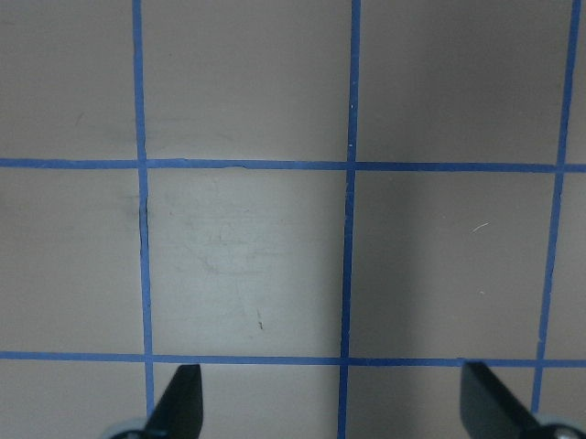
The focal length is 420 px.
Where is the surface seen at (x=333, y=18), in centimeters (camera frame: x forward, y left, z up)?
(46.4, -4.0, 22.0)

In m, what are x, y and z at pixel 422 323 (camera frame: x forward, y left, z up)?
(0.513, -0.152, -0.127)

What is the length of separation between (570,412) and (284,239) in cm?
42.2

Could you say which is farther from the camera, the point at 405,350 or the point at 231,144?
the point at 405,350

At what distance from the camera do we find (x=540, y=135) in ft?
1.579

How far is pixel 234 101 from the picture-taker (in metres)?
0.477

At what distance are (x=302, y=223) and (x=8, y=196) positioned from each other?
34.4cm

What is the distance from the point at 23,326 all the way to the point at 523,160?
0.626 metres

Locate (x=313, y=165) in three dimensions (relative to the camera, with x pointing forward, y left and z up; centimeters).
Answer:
(48.7, -1.9, 6.2)

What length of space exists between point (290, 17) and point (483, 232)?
1.080 feet

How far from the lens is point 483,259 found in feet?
1.645

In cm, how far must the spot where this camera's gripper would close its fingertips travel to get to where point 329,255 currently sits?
34.2

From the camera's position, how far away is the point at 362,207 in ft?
1.619

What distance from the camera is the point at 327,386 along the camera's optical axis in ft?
1.721

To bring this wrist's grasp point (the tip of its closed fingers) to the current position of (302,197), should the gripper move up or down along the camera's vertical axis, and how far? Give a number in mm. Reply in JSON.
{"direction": "up", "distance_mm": 84}

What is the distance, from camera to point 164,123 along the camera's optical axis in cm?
48.0

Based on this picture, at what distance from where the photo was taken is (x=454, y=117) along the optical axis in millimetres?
479

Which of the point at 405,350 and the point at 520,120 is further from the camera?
the point at 405,350

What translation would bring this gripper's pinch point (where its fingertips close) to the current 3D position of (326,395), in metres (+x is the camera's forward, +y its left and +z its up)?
(0.366, -0.025, -0.162)

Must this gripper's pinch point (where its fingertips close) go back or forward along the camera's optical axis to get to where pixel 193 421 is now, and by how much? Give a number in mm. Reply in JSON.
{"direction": "back", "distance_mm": 26}

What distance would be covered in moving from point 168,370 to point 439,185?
39.7 centimetres

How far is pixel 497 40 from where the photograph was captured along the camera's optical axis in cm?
46.7

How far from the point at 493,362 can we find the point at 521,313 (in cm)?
7.0

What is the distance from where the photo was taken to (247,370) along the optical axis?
1.713ft

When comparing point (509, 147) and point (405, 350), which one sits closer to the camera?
point (509, 147)
